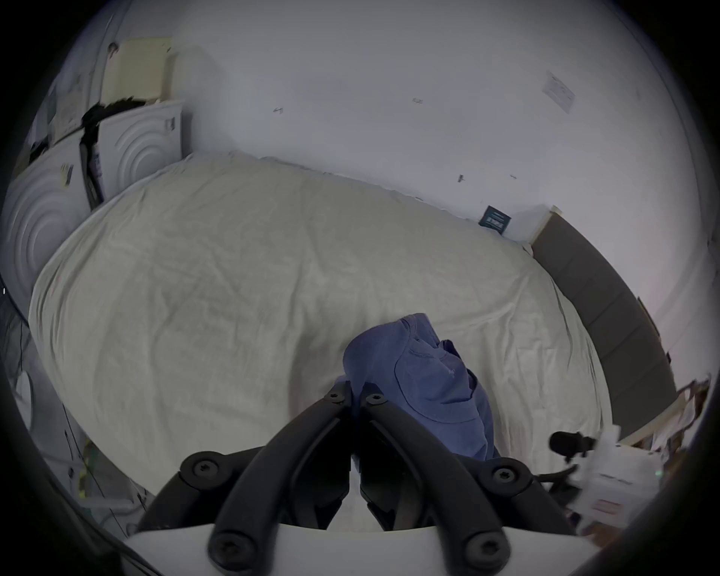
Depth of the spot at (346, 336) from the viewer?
31.7 cm

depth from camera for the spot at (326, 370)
27.2 cm

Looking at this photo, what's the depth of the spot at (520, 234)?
103.6 cm

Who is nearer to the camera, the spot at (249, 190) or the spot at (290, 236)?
the spot at (290, 236)

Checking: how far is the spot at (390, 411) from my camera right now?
7.5 cm

